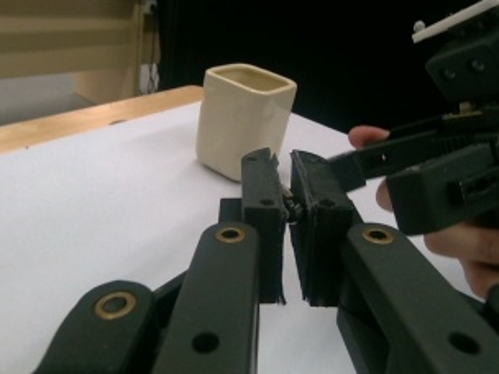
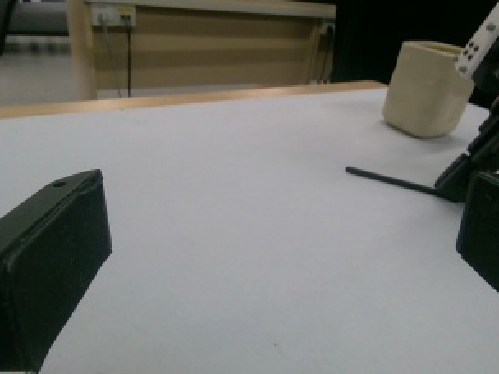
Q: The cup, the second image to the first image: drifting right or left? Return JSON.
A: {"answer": "left"}
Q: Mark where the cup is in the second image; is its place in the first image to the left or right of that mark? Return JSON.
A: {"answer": "left"}
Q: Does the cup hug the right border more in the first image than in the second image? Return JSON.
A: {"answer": "no"}
